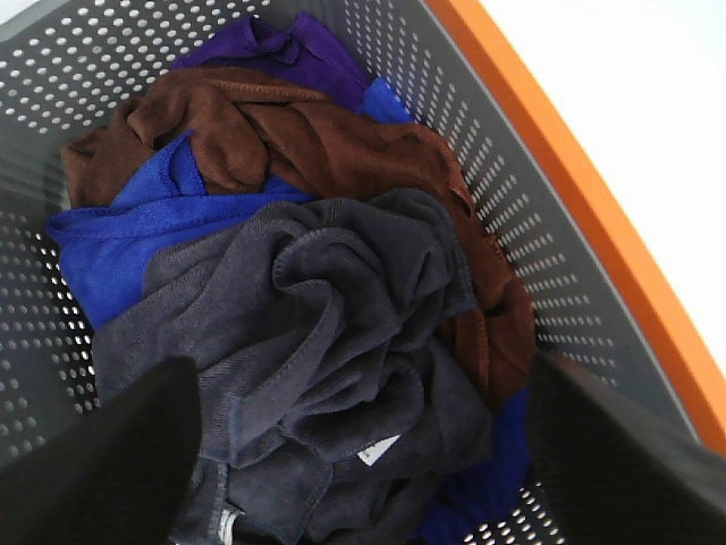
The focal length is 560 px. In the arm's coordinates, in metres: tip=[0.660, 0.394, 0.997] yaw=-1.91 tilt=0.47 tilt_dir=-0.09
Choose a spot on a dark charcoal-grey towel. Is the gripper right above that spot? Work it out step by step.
Dark charcoal-grey towel: at (330, 329)
Spot straight below the gripper: (393, 339)
Offset right in the image ~ -0.029 m
Offset up in the image ~ 0.006 m
Image right, in the arm's axes = (cos(yaw), sin(yaw)) = (cos(-1.91), sin(-1.91)) = (-0.333, -0.943)
Image up, in the arm's axes = (-sin(yaw), cos(yaw)) = (0.943, -0.333)
Move = offset right * image right + offset up * image up = -0.029 * (-0.333, -0.943) + 0.006 * (0.943, -0.333) = (0.015, 0.025) m
Target = tip + move = (0.660, 0.394) + (0.015, 0.025) = (0.675, 0.419) m
Length of the move = sqrt(0.015**2 + 0.025**2) = 0.029 m
Lined up (within 0.02 m)? 0.029 >= 0.02, so no
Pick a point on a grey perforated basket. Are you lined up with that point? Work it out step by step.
Grey perforated basket: at (477, 149)
Spot straight below the gripper: (393, 339)
Offset right in the image ~ 0.041 m
Offset up in the image ~ 0.095 m
Image right, in the arm's axes = (cos(yaw), sin(yaw)) = (cos(-1.91), sin(-1.91)) = (-0.333, -0.943)
Image up, in the arm's axes = (-sin(yaw), cos(yaw)) = (0.943, -0.333)
Move = offset right * image right + offset up * image up = 0.041 * (-0.333, -0.943) + 0.095 * (0.943, -0.333) = (0.076, -0.070) m
Target = tip + move = (0.660, 0.394) + (0.076, -0.070) = (0.736, 0.324) m
Length of the move = sqrt(0.076**2 + (-0.070)**2) = 0.103 m
Lined up (within 0.02 m)? 0.103 >= 0.02, so no
